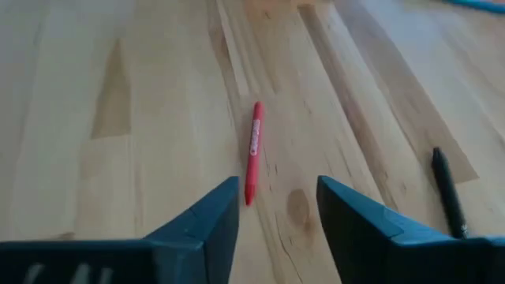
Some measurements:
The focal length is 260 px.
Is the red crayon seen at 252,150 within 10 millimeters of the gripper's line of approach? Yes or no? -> no
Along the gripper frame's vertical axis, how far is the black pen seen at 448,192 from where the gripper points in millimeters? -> down 47 millimeters
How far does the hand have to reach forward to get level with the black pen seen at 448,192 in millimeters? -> ~71 millimeters
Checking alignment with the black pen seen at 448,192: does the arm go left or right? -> right
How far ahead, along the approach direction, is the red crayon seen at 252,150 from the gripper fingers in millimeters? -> ~86 millimeters
